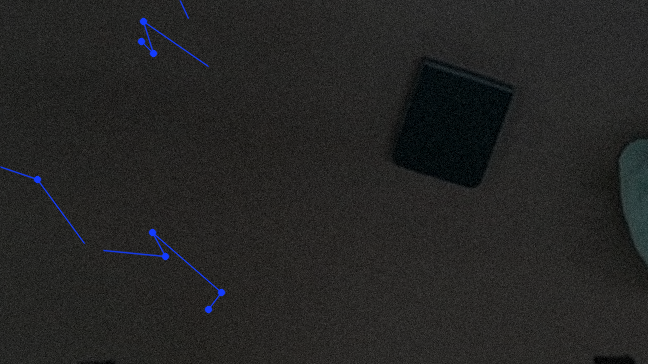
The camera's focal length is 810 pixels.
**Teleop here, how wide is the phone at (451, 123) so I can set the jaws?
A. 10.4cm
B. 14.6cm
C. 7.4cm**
C

